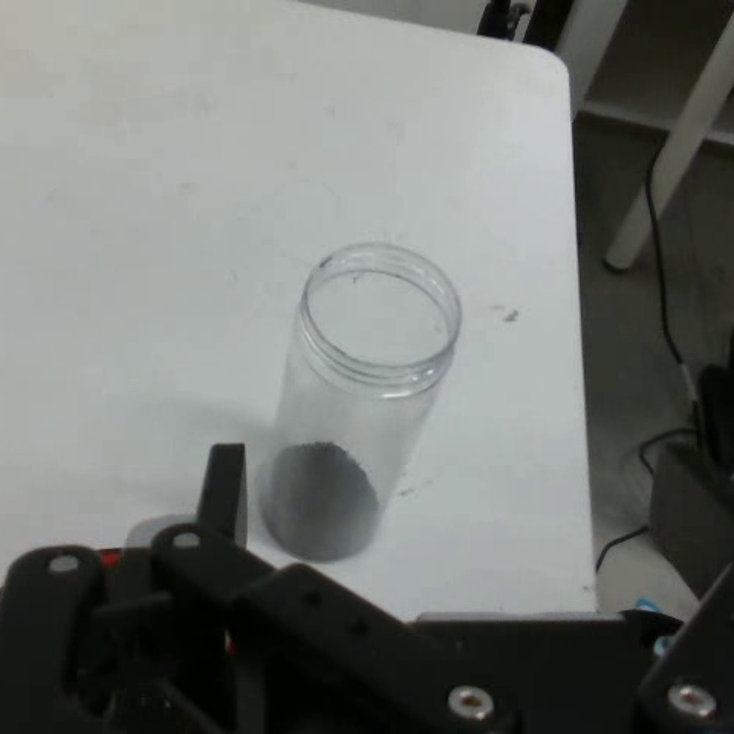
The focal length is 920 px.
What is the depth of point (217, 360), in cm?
53.7
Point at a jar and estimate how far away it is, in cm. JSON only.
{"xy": [378, 321], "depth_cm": 36.0}
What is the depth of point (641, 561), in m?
1.089
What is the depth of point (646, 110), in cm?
121.2
